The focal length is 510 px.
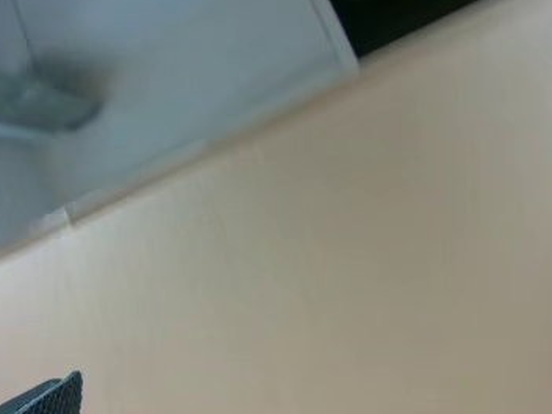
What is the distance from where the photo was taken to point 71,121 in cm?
284.2

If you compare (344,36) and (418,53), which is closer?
(418,53)

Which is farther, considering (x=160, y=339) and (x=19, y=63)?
(x=19, y=63)

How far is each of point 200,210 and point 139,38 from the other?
7.124 feet

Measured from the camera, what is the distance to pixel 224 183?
2.728 ft

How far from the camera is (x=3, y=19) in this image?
253.1 centimetres

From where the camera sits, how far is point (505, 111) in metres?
0.695

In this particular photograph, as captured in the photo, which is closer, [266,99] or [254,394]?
[254,394]

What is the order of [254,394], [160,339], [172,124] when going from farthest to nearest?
[172,124]
[160,339]
[254,394]

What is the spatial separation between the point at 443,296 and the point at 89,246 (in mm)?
598

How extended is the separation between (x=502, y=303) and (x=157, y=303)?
1.778 feet

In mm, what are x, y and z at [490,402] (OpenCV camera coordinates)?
(298, 272, 673)

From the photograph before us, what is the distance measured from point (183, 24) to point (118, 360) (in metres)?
2.175

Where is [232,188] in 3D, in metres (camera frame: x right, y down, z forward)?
(-0.068, -0.030, 0.827)

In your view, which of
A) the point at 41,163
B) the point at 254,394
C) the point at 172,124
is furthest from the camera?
the point at 41,163

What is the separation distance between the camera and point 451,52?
28.62 inches

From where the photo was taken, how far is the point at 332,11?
8.021ft

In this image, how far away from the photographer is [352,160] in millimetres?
765

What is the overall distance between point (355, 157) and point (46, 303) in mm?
604

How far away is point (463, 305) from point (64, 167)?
8.702ft

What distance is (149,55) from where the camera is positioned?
8.989 ft

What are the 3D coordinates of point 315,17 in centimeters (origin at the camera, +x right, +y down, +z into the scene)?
(19.5, -91.4, 246.1)

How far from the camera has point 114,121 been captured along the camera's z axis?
9.211 ft
